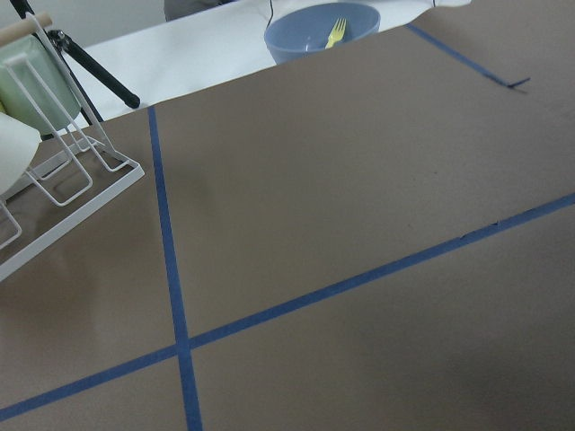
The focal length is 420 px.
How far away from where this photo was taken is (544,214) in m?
0.34

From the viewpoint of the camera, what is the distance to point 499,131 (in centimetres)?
41.7

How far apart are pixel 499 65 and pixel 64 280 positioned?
530mm

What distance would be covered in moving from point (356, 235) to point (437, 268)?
0.07m

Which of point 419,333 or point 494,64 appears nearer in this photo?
point 419,333

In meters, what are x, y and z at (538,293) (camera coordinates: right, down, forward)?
(0.176, 0.053, 0.292)

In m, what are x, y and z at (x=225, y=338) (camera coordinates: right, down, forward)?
(-0.047, 0.091, 0.315)

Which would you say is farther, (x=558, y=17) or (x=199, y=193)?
(x=558, y=17)

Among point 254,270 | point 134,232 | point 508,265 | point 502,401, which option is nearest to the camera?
point 502,401

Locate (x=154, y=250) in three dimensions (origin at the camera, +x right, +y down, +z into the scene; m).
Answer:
(-0.126, 0.030, 0.393)

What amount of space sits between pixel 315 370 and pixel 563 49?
1.583 ft

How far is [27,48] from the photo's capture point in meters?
0.39

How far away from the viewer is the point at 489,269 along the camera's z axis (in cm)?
31.2

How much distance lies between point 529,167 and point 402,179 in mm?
112

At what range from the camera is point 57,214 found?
0.46 m

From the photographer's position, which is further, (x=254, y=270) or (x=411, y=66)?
(x=411, y=66)

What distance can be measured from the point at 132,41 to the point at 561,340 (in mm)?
1135

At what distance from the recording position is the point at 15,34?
1.253ft

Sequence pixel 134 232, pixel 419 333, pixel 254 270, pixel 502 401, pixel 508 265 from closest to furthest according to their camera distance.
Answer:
pixel 502 401, pixel 419 333, pixel 508 265, pixel 254 270, pixel 134 232

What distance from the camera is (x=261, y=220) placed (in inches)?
15.50

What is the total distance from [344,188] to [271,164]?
9.0cm

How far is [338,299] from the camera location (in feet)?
1.05

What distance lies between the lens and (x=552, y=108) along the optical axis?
426mm
